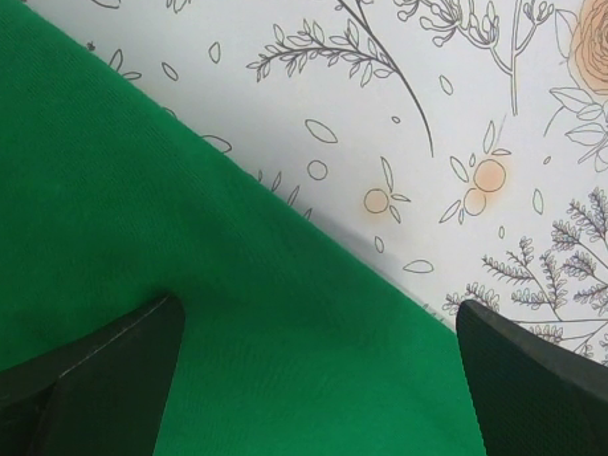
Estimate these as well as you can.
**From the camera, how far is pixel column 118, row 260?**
0.144 metres

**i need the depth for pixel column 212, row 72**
0.140 metres

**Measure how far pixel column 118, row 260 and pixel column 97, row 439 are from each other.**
0.058 metres

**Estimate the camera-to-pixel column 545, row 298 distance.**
0.196 metres

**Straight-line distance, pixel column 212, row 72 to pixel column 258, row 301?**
0.068 metres

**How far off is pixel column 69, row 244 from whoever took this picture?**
0.139 metres

